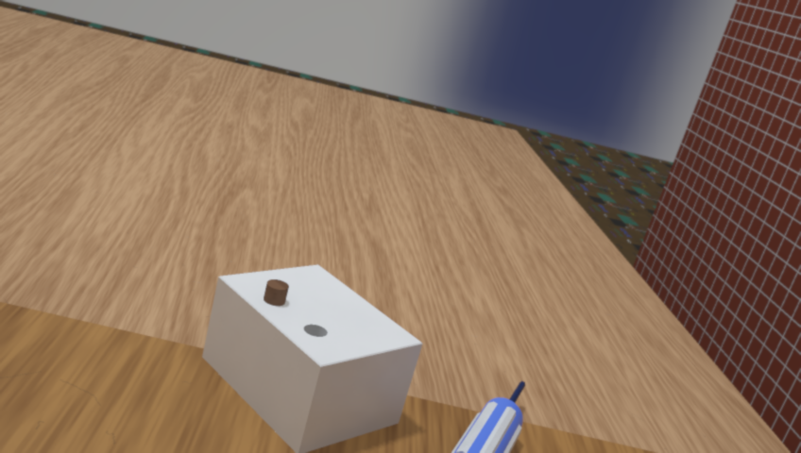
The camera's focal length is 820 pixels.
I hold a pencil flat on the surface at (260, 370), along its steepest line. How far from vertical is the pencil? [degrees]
0
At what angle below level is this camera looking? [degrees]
19
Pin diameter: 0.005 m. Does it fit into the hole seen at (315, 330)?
yes
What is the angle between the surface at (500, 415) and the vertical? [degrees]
82
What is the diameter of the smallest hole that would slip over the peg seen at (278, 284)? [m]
0.010
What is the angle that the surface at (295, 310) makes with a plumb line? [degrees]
90
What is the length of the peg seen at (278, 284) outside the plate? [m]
0.008
